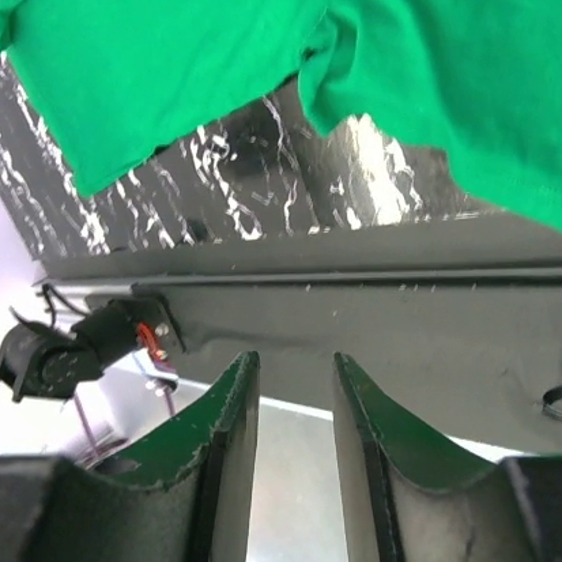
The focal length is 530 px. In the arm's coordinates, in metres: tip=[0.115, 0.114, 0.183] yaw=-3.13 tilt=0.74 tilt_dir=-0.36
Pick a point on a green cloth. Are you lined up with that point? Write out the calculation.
Green cloth: pixel (515, 67)
Where the gripper would land if lowered vertically: (523, 176)
Gap right in the image ≈ -0.015 m
Gap up in the image ≈ 0.046 m
Image right, in the arm's axes = (cos(yaw), sin(yaw)) = (cos(-3.13), sin(-3.13)) = (-1.000, -0.012)
Image up, in the arm's axes = (-sin(yaw), cos(yaw)) = (0.012, -1.000)
Move = gap right × image right + gap up × image up = -0.015 × (-1.000, -0.012) + 0.046 × (0.012, -1.000) = (0.016, -0.046) m
Goal = tip + move = (0.115, 0.114) + (0.016, -0.046) = (0.131, 0.068) m
Length of the move = √(0.016² + (-0.046)²) = 0.049 m
Lined up (within 0.02 m)? 0.049 ≥ 0.02, so no
